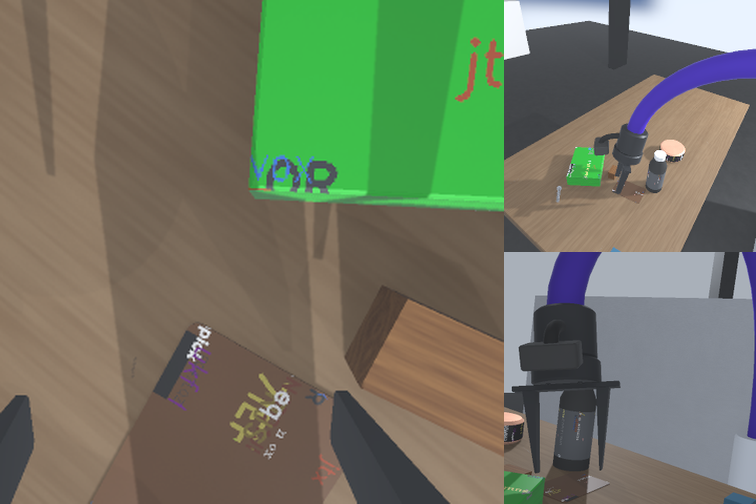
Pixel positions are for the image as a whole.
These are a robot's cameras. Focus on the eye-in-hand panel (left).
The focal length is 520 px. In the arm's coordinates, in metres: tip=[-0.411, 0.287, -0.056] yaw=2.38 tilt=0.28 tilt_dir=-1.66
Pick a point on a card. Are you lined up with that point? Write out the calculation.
Card: at (207, 492)
Where the gripper would land: (199, 380)
Error right in the picture: about 0.001 m
Error up in the picture: about -0.032 m
Picture right, in the arm's axes = (cos(yaw), sin(yaw)) = (cos(2.38), sin(2.38)) = (-0.724, 0.690)
Picture up, in the arm's axes = (-sin(yaw), cos(yaw)) = (-0.690, -0.724)
Move = error right * picture right + error up * picture up = 0.001 * (-0.724, 0.690) + (-0.032) * (-0.690, -0.724) = (0.021, 0.024) m
Target = tip + move = (-0.411, 0.287) + (0.021, 0.024) = (-0.390, 0.311) m
Distance to move = sqrt(0.021^2 + 0.024^2) = 0.032 m
Lined up (within 0.02 m)? 0.032 >= 0.02, so no
